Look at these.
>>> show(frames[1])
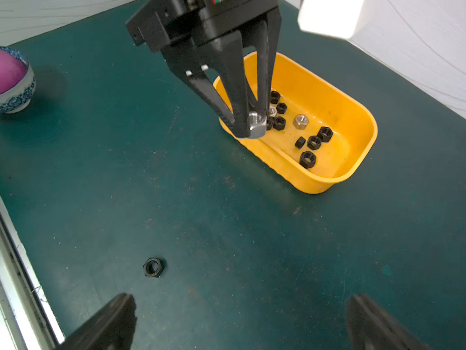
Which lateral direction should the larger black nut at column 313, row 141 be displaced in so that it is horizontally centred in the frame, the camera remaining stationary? Left.
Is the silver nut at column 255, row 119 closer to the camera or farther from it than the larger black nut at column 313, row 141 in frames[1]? Closer.
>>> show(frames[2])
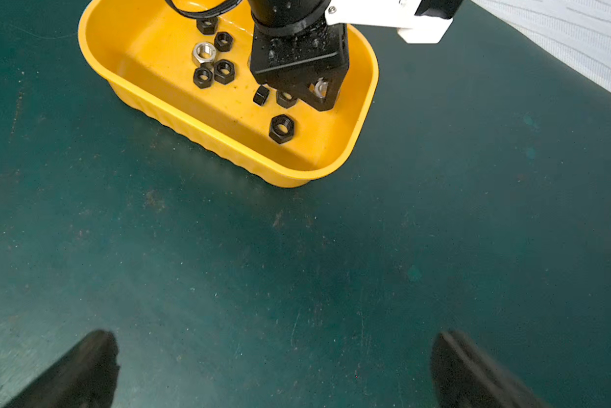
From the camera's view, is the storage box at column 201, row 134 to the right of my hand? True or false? False.
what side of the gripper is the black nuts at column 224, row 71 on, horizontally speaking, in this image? Left.
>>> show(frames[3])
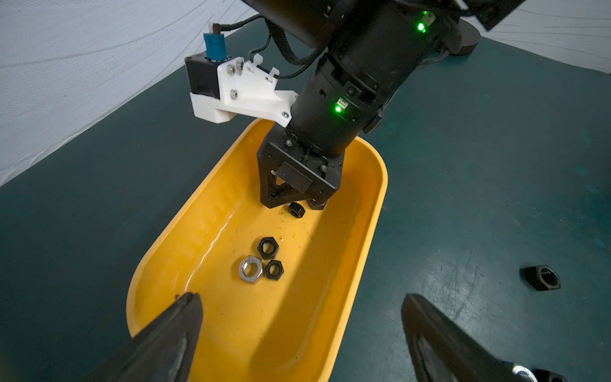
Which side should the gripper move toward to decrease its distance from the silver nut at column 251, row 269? Left.
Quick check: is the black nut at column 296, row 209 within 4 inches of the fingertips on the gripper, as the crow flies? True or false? False.
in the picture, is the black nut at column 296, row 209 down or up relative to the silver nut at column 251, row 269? Up.
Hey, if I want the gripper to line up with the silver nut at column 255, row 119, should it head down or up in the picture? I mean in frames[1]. Up.
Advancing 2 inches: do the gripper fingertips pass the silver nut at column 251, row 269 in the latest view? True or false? False.
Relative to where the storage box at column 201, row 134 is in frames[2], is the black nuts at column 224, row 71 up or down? Up.
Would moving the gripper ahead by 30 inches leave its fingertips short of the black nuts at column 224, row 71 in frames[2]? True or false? False.
